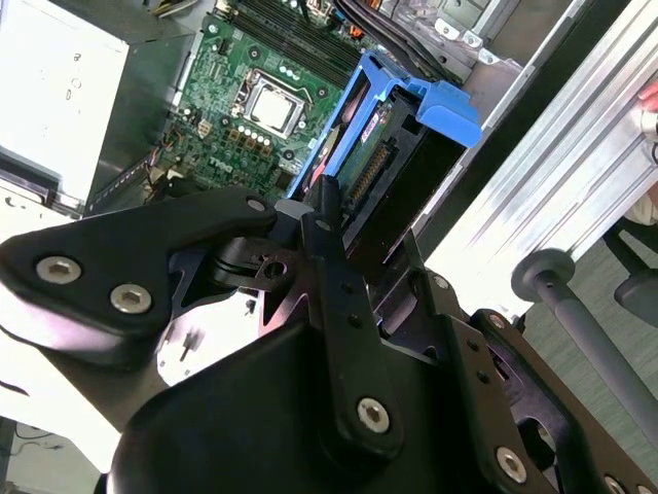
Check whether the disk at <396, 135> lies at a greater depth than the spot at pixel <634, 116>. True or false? false
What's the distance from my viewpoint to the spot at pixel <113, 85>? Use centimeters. 27.5
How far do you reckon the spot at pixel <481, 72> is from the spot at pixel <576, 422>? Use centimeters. 36.4
